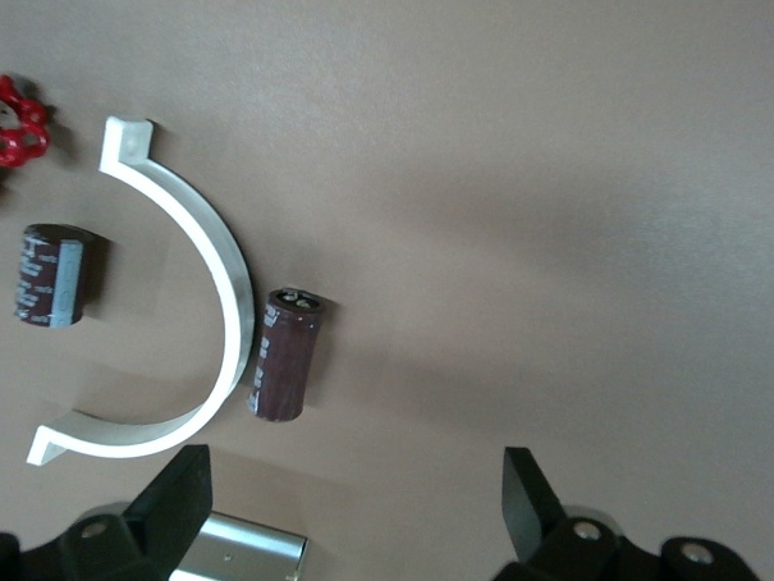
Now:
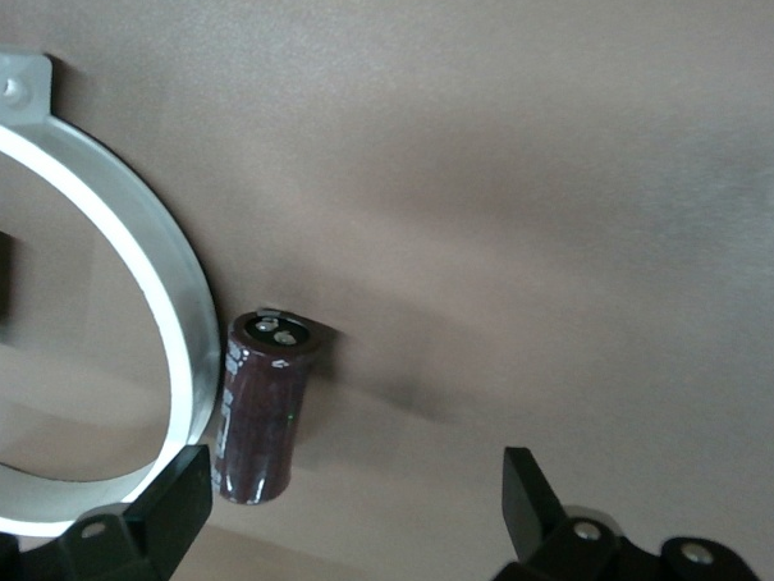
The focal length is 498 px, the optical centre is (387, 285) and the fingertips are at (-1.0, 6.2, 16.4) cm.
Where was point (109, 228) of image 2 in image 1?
[189, 231]
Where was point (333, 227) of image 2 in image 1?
[336, 233]
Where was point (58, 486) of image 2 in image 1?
[126, 427]
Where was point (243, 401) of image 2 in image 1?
[276, 345]
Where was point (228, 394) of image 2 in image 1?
[265, 341]
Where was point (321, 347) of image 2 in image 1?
[327, 312]
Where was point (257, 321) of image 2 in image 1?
[283, 295]
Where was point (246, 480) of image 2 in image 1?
[275, 403]
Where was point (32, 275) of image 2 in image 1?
[121, 268]
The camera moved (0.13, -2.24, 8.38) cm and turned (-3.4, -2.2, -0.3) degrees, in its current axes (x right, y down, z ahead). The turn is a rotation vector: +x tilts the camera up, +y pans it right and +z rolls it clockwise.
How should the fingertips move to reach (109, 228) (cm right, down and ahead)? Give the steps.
Match in image 1: (189, 231)
Lens distortion: small
Corrected for the turn = (189, 231) rotated by (3.4, 2.2, 0.3) degrees = (210, 201)
Parallax in x = 210 − 109 = 101 px
Pixels from centre = 210 − 387 = -177 px
Depth = (focal length × move right − pixels from centre × move ahead) / parallax = (498 × 0.13 − (-177) × 8.38) / 101 = (64.74 − (-1483.26)) / 101 = 1548 / 101 = 15.3 cm
Right of the camera = (x − centre x) × depth / focal length = (109 − 387) × 15.3 / 498 = -8.5 cm
Down from the camera = (y − centre y) × depth / focal length = (228 − 285) × 15.3 / 498 = -1.8 cm
Offset = (right, down, depth) − fingertips = (-8.5, -1.8, 15.3) − (-1.0, 6.2, 16.4) = (-7.5, -8.0, -1.1) cm
Would the fingertips close on that exact spot? no
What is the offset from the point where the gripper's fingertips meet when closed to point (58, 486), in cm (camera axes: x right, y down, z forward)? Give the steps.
Match in image 1: (126, 427)
Lens distortion: small
Corrected for the turn = (126, 427) rotated by (3.4, 2.2, 0.3) degrees = (153, 392)
Parallax in x = 153 − 58 = 95 px
Pixels from centre = 153 − 387 = -234 px
Depth = (focal length × move right − pixels from centre × move ahead) / parallax = (498 × 0.13 − (-234) × 8.38) / 95 = (64.74 − (-1960.92)) / 95 = 2025.66 / 95 = 21.3 cm
Right of the camera ≈ -14.3 cm
Down from the camera ≈ 8.7 cm
Offset = (right, down, depth) − fingertips = (-14.3, 8.7, 21.3) − (-1.0, 6.2, 16.4) = (-13.3, 2.5, 4.9) cm
Would the fingertips close on that exact spot? no
